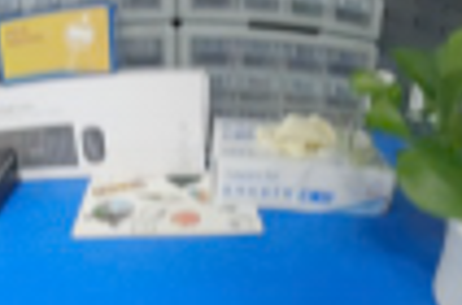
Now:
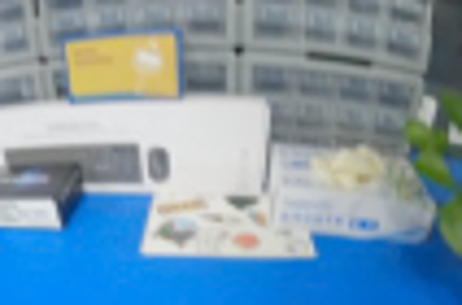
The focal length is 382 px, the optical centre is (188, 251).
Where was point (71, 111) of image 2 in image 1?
[5, 94]
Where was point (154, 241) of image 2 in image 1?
[87, 223]
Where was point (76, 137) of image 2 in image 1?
[10, 121]
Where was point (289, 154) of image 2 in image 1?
[232, 127]
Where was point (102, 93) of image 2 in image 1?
[34, 73]
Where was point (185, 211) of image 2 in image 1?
[122, 192]
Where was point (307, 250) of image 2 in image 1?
[253, 225]
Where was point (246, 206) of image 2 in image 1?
[187, 185]
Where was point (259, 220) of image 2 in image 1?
[201, 197]
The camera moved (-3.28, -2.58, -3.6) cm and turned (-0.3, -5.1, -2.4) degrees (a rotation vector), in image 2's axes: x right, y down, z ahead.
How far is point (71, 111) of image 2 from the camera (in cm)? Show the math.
Same point in image 1: (5, 94)
Lens distortion: too large to triangulate
Depth ≈ 48.4 cm
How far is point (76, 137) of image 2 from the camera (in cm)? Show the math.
Same point in image 1: (10, 121)
Lens distortion: too large to triangulate
Depth ≈ 50.9 cm
